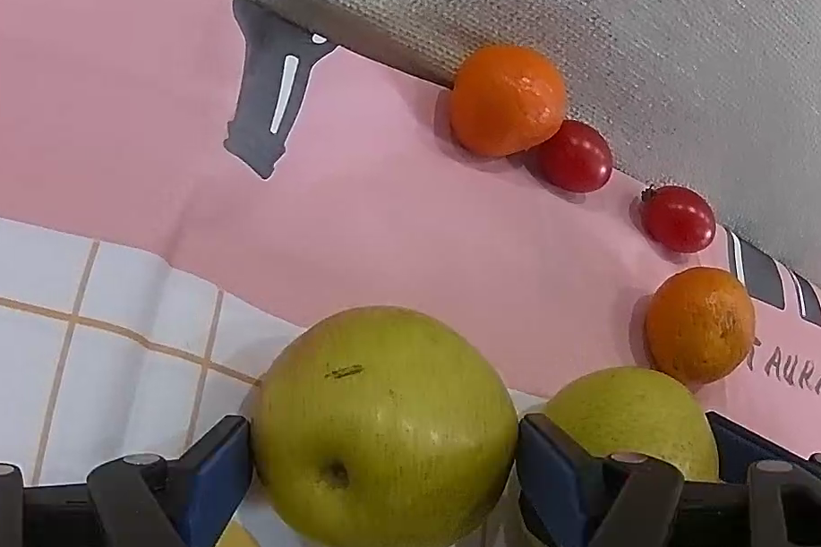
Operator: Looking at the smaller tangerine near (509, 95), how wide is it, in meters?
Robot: 0.045 meters
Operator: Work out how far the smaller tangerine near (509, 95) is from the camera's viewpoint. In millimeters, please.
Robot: 235 millimeters
